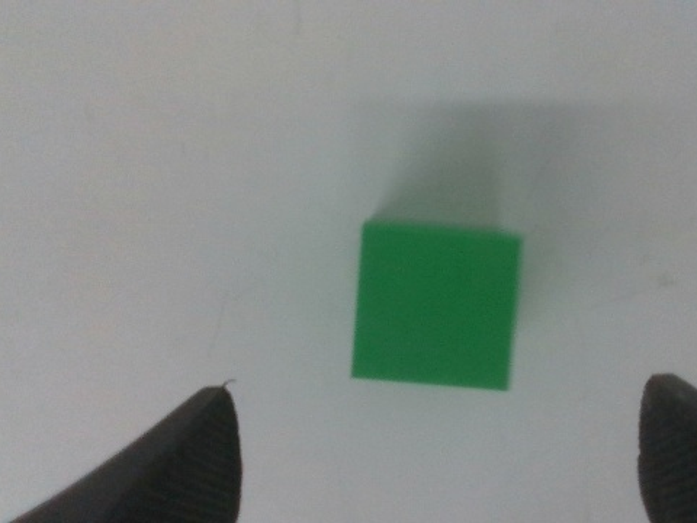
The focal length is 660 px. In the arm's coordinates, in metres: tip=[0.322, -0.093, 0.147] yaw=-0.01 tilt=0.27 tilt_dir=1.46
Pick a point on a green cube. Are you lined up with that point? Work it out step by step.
Green cube: pixel (437, 269)
Where the gripper would land: (427, 329)
Error right in the picture ≈ 0.004 m
Error up in the picture ≈ 0.018 m
Picture right, in the arm's axes = (cos(yaw), sin(yaw)) = (cos(-0.01), sin(-0.01)) = (1.000, -0.010)
Picture up, in the arm's axes = (-sin(yaw), cos(yaw)) = (0.010, 1.000)
Move = error right * picture right + error up * picture up = 0.004 * (1.000, -0.010) + 0.018 * (0.010, 1.000) = (0.004, 0.018) m
Goal = tip + move = (0.322, -0.093) + (0.004, 0.018) = (0.326, -0.075) m
Distance to move = sqrt(0.004^2 + 0.018^2) = 0.018 m
Lined up (within 0.02 m)? 0.018 < 0.02, so yes
